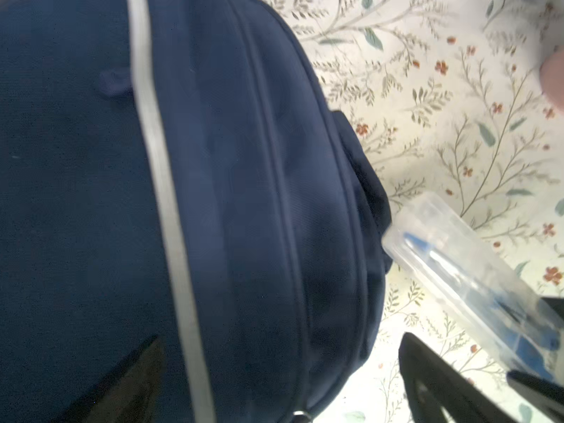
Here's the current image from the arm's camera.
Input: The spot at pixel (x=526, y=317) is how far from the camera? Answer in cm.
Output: 13.1cm
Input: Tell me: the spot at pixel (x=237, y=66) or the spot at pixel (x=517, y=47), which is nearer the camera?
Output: the spot at pixel (x=237, y=66)
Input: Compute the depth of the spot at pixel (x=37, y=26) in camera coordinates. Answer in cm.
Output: 12.1cm
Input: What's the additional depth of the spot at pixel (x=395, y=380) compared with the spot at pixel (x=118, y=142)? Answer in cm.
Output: 11.9cm
